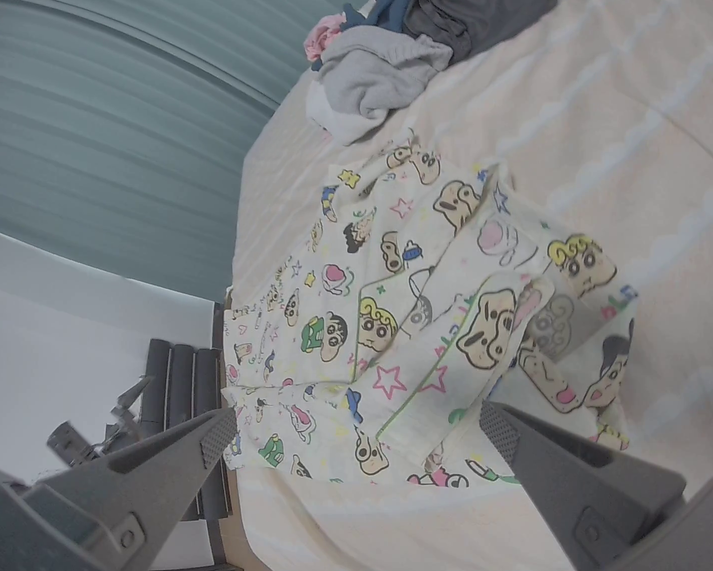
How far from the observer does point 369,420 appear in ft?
0.585

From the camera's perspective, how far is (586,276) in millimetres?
118

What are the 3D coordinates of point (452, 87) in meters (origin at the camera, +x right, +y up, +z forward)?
(0.122, 0.247, 0.266)

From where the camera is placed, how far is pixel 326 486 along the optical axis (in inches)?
8.73

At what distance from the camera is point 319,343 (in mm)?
308

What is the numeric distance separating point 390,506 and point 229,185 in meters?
1.751

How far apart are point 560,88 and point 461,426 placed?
300 mm

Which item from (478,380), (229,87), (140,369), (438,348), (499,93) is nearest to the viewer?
(478,380)

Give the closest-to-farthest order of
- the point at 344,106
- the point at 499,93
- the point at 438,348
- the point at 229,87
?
1. the point at 438,348
2. the point at 499,93
3. the point at 344,106
4. the point at 229,87

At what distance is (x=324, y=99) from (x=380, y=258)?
0.322 meters

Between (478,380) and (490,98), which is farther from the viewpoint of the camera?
(490,98)

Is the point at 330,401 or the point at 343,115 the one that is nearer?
the point at 330,401

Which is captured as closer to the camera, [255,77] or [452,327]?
[452,327]

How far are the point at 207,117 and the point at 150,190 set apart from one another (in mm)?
592

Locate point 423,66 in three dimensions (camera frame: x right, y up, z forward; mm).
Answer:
(94, 302, 287)

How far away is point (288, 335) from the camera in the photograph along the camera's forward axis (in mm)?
372

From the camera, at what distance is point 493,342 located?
0.153 metres

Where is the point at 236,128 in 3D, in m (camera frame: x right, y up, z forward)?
(-0.670, 0.875, 1.231)

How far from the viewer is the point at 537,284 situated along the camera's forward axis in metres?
0.156

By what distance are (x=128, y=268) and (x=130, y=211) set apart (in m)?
0.505

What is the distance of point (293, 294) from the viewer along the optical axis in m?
0.393

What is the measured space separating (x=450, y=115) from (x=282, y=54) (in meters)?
1.305

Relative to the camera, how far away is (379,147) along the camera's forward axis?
0.341m
